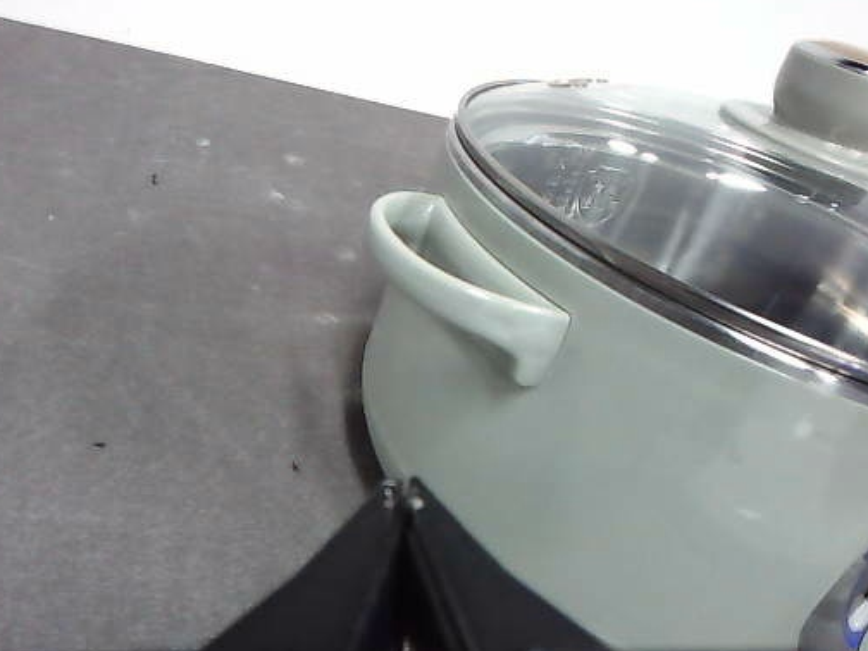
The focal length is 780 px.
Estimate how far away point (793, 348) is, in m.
0.196
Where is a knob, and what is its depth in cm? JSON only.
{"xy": [846, 95], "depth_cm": 24.7}
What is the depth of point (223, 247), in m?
0.444
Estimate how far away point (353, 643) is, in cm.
8.3
